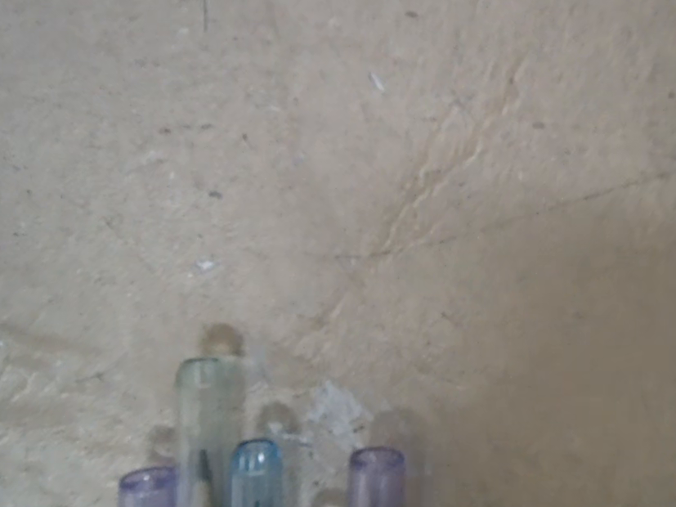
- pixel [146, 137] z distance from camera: 0.12 metres
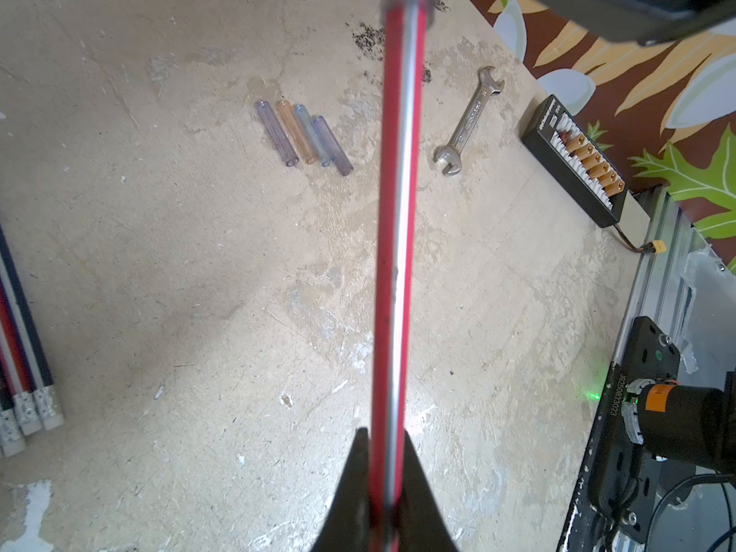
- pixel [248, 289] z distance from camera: 0.21 metres
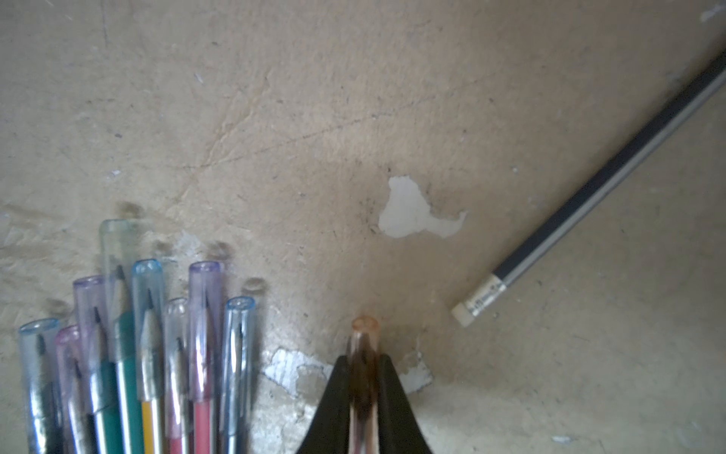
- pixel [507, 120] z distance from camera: 0.09 metres
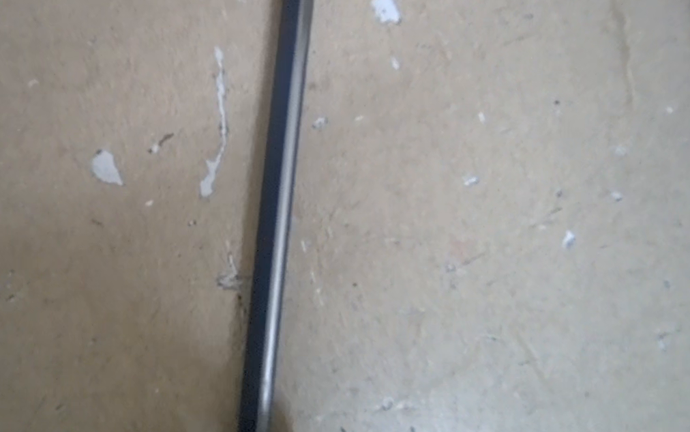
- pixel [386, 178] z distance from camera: 0.11 metres
